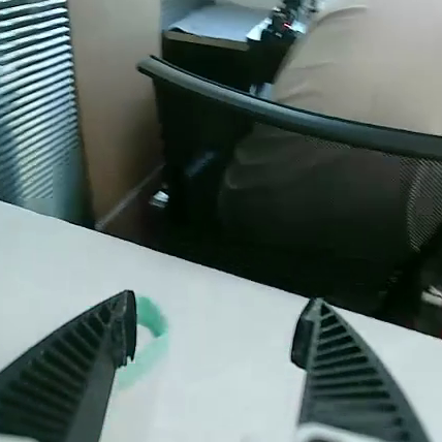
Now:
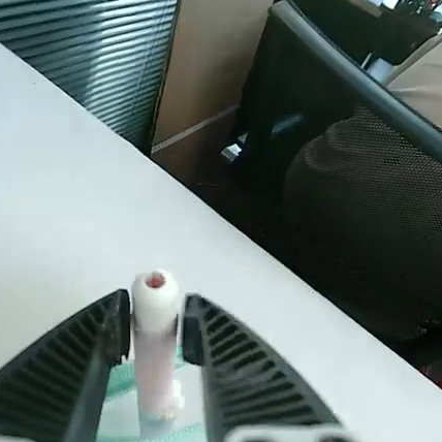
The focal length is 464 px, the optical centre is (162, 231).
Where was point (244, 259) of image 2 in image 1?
[197, 281]
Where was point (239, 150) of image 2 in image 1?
[166, 196]
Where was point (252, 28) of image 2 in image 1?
[147, 95]
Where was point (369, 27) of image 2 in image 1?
[247, 63]
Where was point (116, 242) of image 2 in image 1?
[74, 305]
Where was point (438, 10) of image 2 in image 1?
[294, 29]
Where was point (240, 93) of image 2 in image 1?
[160, 154]
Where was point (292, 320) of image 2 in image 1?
[257, 319]
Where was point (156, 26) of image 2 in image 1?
[63, 120]
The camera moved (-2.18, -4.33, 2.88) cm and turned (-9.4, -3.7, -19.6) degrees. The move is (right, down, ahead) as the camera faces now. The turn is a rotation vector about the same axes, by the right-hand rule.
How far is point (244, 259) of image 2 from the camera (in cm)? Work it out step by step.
Match in image 1: (197, 281)
Lens distortion: small
Without the rotation = (197, 281) rotated by (9.4, 3.7, 19.6) degrees = (221, 220)
Disparity in y = 220 - 259 = -39 px
Pixels from centre = 220 - 231 = -11 px
Depth = (focal length · move down - pixels from centre · move ahead) / disparity = (464 · (-4.33) - (-11) · 2.88) / (-39) = (-2009.12 - (-31.68)) / (-39) = -1977.44 / (-39) = 50.7 cm
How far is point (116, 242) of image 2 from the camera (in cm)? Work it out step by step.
Match in image 1: (74, 305)
Lens distortion: small
Without the rotation = (74, 305) rotated by (9.4, 3.7, 19.6) degrees = (98, 201)
Disparity in y = 201 - 242 = -41 px
Pixels from centre = 201 - 231 = -30 px
Depth = (focal length · move down - pixels from centre · move ahead) / disparity = (464 · (-4.33) - (-30) · 2.88) / (-41) = (-2009.12 - (-86.4)) / (-41) = -1922.72 / (-41) = 46.9 cm
